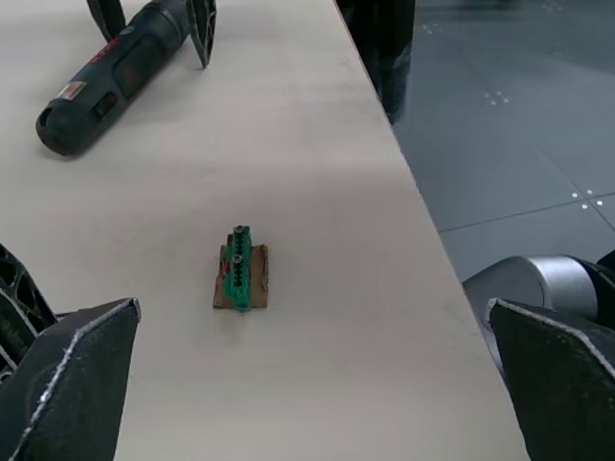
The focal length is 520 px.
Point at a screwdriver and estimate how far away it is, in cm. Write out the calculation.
Position in the image: (105, 88)
Opposite edges: (44, 144), (213, 4)
Span in the image = √((213 − 44)² + (144 − 4)²) = 219 px
Actual span ≈ 15.3 cm
Depth = focal length × actual span ÷ span in the image = 520 × 15.3 ÷ 219 = 36.3 cm
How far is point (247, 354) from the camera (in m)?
0.245
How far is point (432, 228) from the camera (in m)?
0.282
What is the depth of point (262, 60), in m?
0.399
